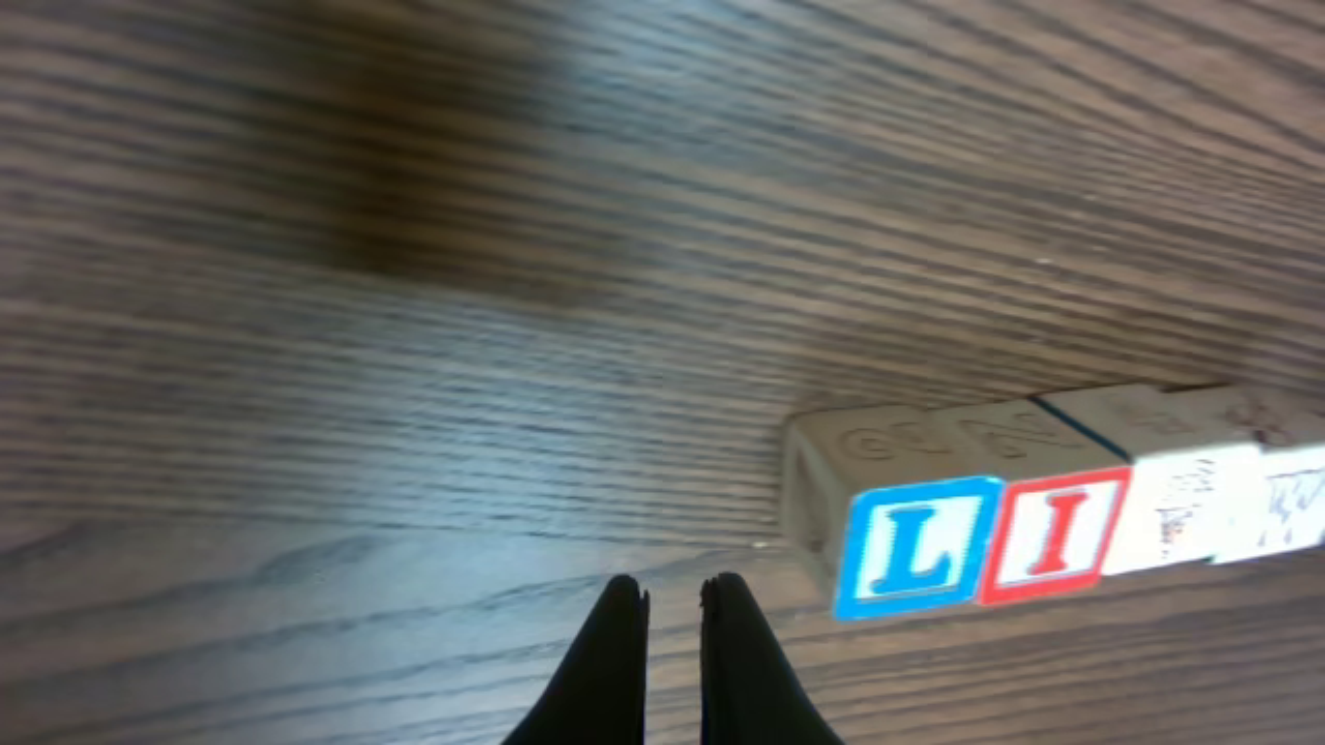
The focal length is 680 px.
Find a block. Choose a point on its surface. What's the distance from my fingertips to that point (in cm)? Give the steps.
Where the fingertips would meet: at (658, 611), depth ~ 9.5 cm
Block: at (891, 510), depth ~ 11.8 cm
Ahead = object depth - fingertip depth = 11.8 - 9.5 = 2.3 cm
Right of the fingertips ~ 4.1 cm
Down from the fingertips ~ -1.0 cm
Distance = sqrt(ahead**2 + right**2 + down**2) = sqrt(2.3**2 + 4.1**2 + (-1.0)**2) = 4.8 cm
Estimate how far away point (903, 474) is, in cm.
12.0
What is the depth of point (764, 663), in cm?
6.8
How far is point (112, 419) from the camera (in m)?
0.112
